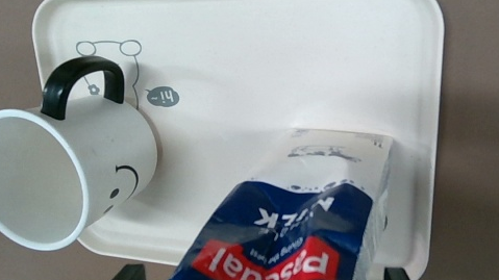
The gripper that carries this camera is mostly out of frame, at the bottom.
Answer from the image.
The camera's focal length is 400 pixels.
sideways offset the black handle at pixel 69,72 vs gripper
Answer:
13.1 cm left
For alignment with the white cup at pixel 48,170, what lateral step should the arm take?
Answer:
17.5 cm left
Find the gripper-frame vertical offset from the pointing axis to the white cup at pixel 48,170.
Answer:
1.3 cm up
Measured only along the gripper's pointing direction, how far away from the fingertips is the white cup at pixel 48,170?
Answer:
14.4 cm
